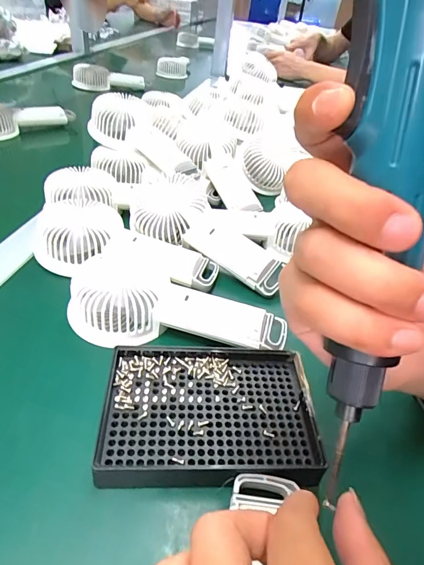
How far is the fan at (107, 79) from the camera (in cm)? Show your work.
Opposite edges: (72, 75), (145, 85)
True size ≈ 17.3 cm
Size in pixels = √((145 − 72)² + (85 − 75)²) = 74 px
Focal length ≈ 370 px
Distance from the camera = focal length × true size / size in pixels = 370 × 17.3 / 74 = 86.5 cm
